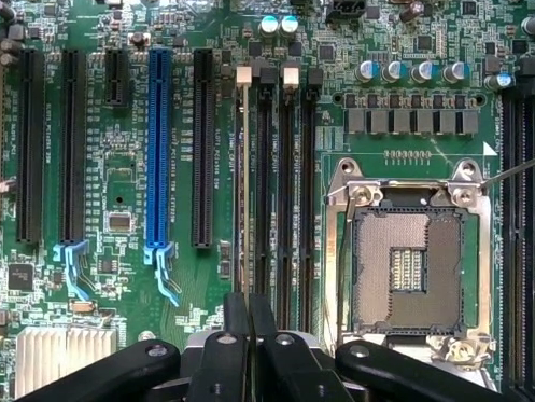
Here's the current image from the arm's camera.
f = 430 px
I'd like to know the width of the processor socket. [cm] ~4.9 cm
